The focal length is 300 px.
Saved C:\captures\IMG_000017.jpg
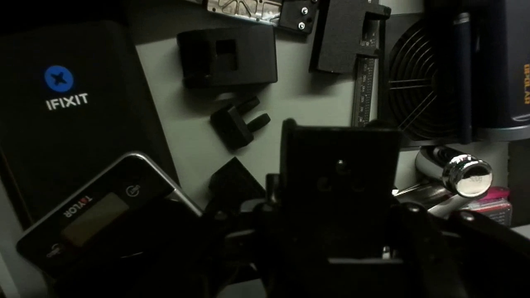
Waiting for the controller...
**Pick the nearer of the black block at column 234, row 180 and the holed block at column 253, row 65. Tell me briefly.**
The holed block is nearer.

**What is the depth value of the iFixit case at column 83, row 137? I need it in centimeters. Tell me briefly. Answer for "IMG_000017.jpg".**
The depth is 26.4 cm.

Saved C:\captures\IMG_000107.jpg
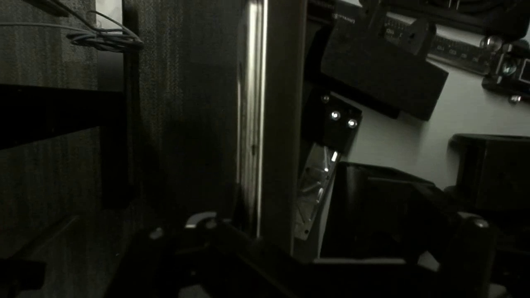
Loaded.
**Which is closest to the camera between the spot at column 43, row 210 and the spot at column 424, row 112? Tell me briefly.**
The closer one is the spot at column 424, row 112.

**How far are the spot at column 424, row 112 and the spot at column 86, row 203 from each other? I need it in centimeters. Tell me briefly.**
About 102.6 cm.

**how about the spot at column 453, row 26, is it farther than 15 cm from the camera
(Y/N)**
Y

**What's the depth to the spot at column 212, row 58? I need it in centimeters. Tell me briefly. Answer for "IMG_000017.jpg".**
Looks like 24.1 cm.

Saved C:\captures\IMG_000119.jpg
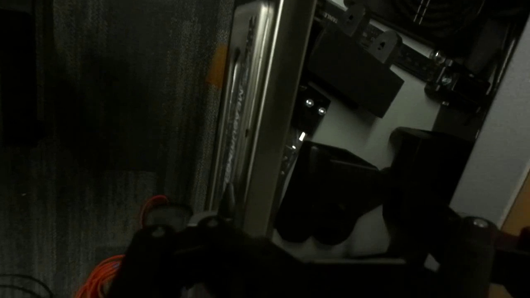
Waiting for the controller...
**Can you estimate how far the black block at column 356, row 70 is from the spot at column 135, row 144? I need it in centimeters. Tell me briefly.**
approx 91.8 cm

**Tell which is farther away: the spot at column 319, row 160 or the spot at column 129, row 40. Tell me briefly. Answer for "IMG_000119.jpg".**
Looks like the spot at column 129, row 40.

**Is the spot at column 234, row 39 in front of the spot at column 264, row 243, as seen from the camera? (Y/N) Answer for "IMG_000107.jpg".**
N

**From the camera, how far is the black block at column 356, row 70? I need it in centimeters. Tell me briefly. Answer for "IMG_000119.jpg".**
Estimated at 22.5 cm.

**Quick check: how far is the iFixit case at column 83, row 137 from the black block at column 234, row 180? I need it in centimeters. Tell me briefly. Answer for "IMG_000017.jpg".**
Roughly 13.6 cm.

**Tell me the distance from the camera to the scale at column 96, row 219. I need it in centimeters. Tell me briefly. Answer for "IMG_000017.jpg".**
Approximately 27.3 cm.

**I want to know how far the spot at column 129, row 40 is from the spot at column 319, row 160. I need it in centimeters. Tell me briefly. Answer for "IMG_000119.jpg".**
It's about 85.1 cm.

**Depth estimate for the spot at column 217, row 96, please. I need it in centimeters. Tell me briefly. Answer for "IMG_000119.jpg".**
That's 103.8 cm.

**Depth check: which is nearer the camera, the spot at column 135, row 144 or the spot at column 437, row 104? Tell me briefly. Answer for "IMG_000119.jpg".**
The spot at column 437, row 104, I think.

